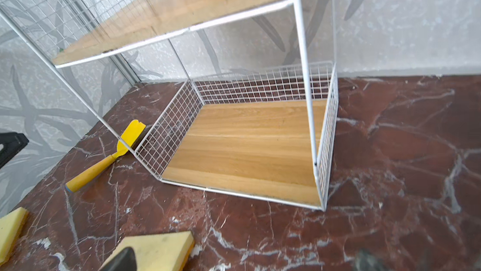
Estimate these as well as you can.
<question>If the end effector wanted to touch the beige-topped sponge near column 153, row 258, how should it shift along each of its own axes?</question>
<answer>Left: 4.5 in, down: 7.2 in and forward: 5.1 in</answer>
